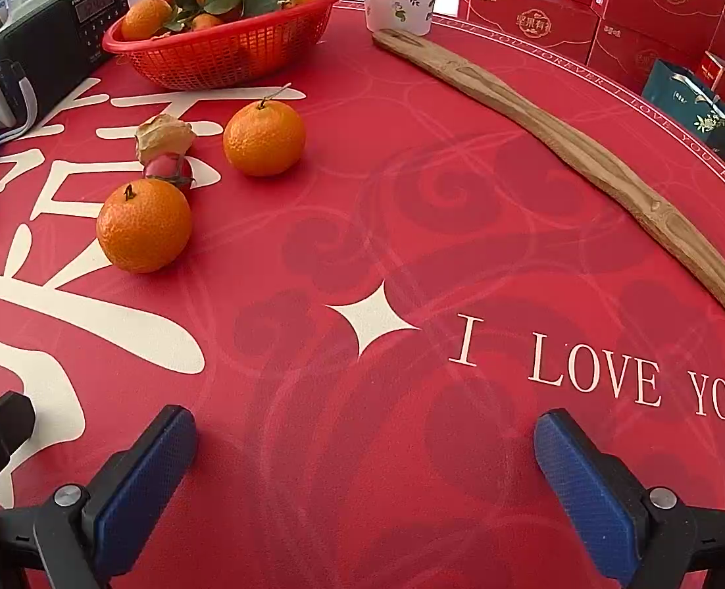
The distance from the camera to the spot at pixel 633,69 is 92.5 cm.
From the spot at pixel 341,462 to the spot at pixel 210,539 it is 4.5 cm.
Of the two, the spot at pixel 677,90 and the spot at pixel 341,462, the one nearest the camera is the spot at pixel 341,462.
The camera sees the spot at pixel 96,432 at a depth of 11.0 cm.
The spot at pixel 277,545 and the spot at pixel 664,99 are 127.3 cm apart.
